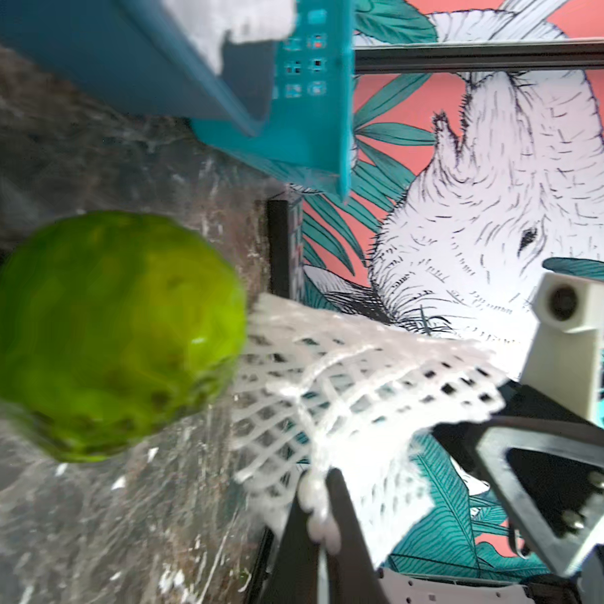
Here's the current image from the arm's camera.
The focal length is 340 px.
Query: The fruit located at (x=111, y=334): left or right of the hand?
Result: left
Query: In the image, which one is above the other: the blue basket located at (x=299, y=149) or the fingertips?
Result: the blue basket located at (x=299, y=149)
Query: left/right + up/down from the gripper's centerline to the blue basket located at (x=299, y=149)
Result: left: 12 mm, up: 69 mm
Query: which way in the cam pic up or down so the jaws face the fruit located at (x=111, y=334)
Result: up
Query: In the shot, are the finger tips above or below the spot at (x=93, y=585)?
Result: above
